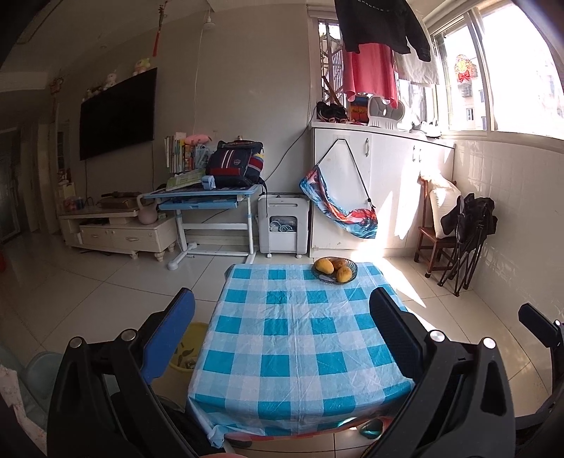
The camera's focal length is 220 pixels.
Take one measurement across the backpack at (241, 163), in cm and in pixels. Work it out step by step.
Actual size ~ 35.1 cm
Opposite edges: (207, 164), (263, 163)
Size in pixels = sqrt((263 - 207)**2 + (164 - 163)**2) = 56 px
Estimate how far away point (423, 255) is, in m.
1.46
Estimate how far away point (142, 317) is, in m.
0.98
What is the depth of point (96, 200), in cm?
181.9
